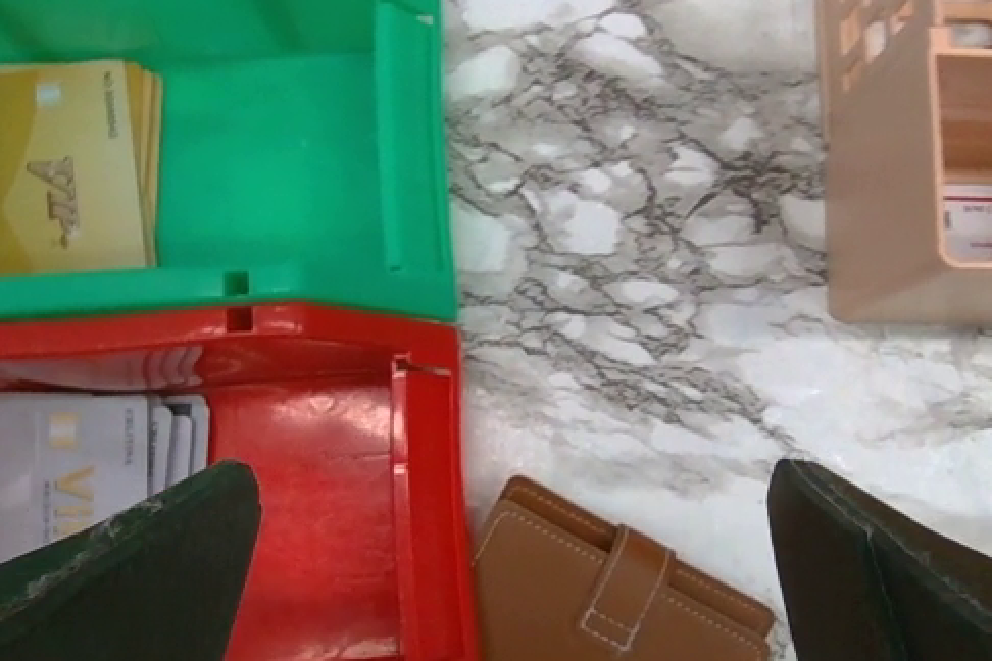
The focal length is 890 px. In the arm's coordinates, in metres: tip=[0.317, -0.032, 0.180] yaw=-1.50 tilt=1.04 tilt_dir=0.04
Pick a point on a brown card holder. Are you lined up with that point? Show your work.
Brown card holder: pixel (625, 643)
Where the gripper would land, going straight down: (511, 500)
Error right in the image ~ 0.038 m
Error up in the image ~ -0.047 m
Image right, in the arm's axes = (cos(yaw), sin(yaw)) = (cos(-1.50), sin(-1.50)) = (0.071, -0.997)
Image up, in the arm's axes = (-sin(yaw), cos(yaw)) = (0.997, 0.071)
Move = error right * image right + error up * image up = 0.038 * (0.071, -0.997) + (-0.047) * (0.997, 0.071) = (-0.044, -0.041) m
New position = tip + move = (0.317, -0.032) + (-0.044, -0.041) = (0.273, -0.073) m
Distance to move = sqrt((-0.044)**2 + (-0.041)**2) = 0.060 m
Lined up (within 0.02 m)? 0.060 >= 0.02, so no
